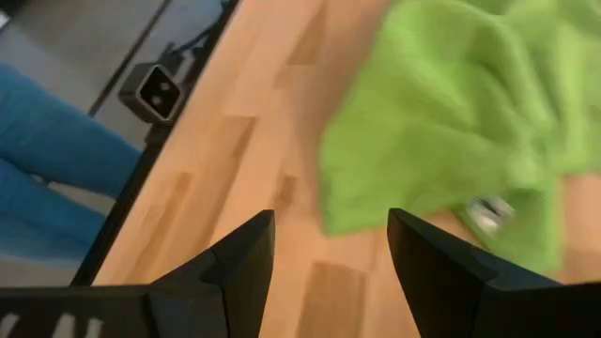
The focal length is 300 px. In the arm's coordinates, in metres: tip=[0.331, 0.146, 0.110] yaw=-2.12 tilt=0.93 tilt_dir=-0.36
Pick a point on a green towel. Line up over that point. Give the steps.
Green towel: at (470, 103)
Going straight down, the gripper lands at: (363, 282)
Gap right in the picture ≈ 0.085 m
Gap up in the picture ≈ 0.104 m
Picture right, in the arm's axes = (cos(yaw), sin(yaw)) = (cos(-2.12), sin(-2.12)) = (-0.522, -0.853)
Picture up, in the arm's axes = (-sin(yaw), cos(yaw)) = (0.853, -0.522)
Move = gap right × picture right + gap up × picture up = 0.085 × (-0.522, -0.853) + 0.104 × (0.853, -0.522) = (0.044, -0.127) m
Target = tip + move = (0.331, 0.146) + (0.044, -0.127) = (0.375, 0.019) m
Distance to move = √(0.044² + (-0.127)²) = 0.134 m
Already lined up (within 0.02 m)? 0.134 ≥ 0.02, so no
